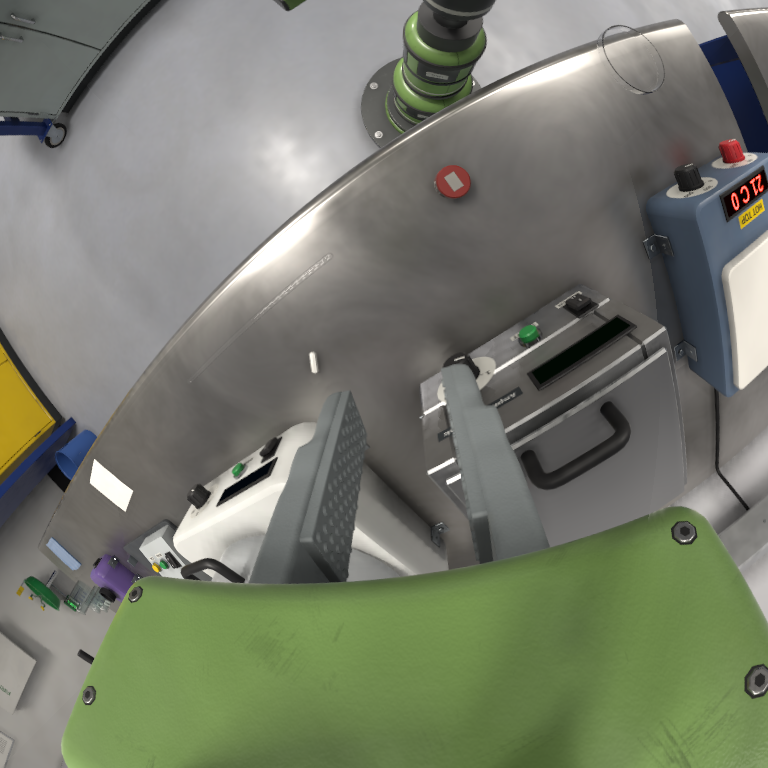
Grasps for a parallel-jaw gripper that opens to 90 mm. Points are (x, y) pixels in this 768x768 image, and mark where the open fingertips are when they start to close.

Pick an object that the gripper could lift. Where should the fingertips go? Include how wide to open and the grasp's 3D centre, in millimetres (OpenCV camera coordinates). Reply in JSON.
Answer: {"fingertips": [[613, 92], [615, 62]], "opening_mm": 43, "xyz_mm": [247, -328, 213]}

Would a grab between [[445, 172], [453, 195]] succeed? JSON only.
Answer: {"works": false, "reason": "too_narrow"}

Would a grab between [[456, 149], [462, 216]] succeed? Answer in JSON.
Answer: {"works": true}

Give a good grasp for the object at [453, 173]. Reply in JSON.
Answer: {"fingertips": [[435, 160], [465, 206]]}

